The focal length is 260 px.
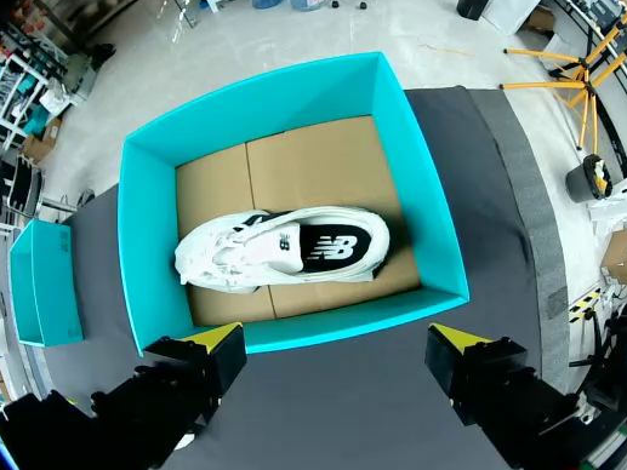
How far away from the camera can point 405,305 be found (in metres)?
0.241

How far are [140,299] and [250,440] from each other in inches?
12.04

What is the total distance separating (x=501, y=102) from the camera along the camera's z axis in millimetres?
356

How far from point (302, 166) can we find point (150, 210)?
241mm

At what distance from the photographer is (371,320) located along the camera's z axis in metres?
0.222

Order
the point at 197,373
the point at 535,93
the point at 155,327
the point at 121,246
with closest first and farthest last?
1. the point at 197,373
2. the point at 121,246
3. the point at 155,327
4. the point at 535,93

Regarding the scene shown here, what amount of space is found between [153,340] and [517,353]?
354 mm

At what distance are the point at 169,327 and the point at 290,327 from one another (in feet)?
0.602

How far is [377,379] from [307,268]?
20.2 cm

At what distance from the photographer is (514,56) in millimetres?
1149

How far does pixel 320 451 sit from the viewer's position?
316mm

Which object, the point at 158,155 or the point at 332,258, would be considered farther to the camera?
the point at 158,155

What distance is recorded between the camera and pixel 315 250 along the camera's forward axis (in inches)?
12.06

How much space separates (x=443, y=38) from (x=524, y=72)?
0.704 meters

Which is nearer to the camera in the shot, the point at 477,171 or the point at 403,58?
the point at 477,171

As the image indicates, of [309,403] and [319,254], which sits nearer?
[319,254]

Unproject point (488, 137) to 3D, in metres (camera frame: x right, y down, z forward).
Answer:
(0.304, -0.175, 0.349)

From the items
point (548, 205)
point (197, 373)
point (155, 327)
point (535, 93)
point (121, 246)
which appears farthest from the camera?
point (535, 93)

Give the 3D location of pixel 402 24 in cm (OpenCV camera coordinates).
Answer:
(59.6, -153.8, 129.8)

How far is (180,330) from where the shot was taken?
12.79 inches

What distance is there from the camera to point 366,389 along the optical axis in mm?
325

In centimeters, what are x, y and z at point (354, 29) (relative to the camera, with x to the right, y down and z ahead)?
(24.6, -142.8, 132.9)

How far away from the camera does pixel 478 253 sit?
1.079ft
